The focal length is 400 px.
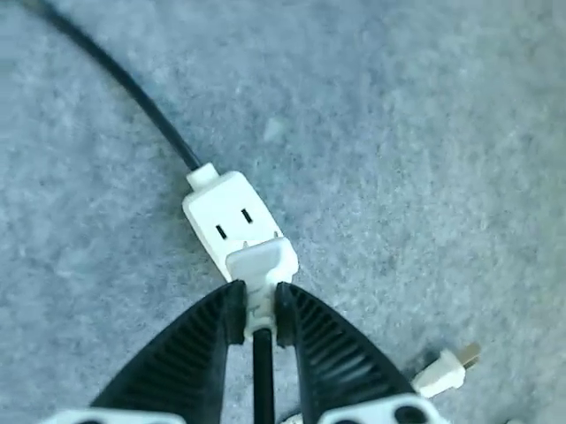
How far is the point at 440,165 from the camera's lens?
0.665 feet

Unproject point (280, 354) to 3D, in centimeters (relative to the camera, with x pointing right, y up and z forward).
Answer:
(-0.5, -6.7, 18.8)

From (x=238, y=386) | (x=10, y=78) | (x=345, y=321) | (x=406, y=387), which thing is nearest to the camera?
(x=406, y=387)

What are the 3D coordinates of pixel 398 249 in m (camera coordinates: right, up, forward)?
(0.053, -0.019, 0.201)

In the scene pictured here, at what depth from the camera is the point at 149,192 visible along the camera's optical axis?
0.545 feet

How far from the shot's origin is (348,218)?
0.628ft

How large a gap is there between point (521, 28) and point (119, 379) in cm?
23.7

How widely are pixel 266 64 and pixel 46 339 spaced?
146 mm

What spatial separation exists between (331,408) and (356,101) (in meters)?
0.143

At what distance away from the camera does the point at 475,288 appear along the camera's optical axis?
0.710ft

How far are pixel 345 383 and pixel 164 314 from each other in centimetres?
11.1

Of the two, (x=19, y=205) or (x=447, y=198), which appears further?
(x=447, y=198)

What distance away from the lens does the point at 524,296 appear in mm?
227

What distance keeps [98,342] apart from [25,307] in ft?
0.102

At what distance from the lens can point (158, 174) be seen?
0.166 m

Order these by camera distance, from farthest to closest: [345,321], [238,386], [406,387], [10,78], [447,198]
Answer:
[447,198] → [238,386] → [10,78] → [345,321] → [406,387]

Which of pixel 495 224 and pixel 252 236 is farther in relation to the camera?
pixel 495 224

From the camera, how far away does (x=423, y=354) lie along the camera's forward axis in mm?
211

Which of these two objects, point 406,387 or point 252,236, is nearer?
point 406,387

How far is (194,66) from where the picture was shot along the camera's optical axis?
166 mm

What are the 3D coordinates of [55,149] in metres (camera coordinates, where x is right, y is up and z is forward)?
(-0.092, 0.024, 0.156)

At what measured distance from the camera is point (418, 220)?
20.2cm
